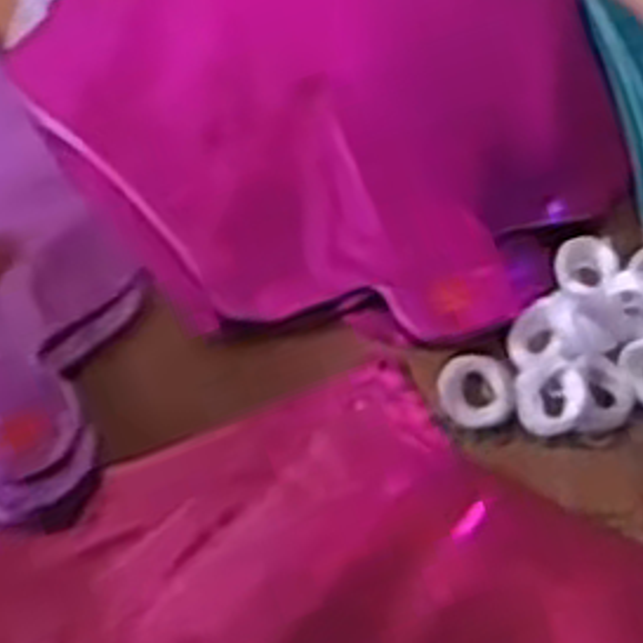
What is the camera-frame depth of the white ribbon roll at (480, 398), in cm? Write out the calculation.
Opposite edges: (435, 393), (514, 393)
Real size across the line of sight ≈ 2.9 cm
Size in the image = 514 - 435 = 79 px
Focal length ≈ 1590 px
Depth = focal length × real size / size in the image = 1590 × 2.9 / 79 = 58.4 cm
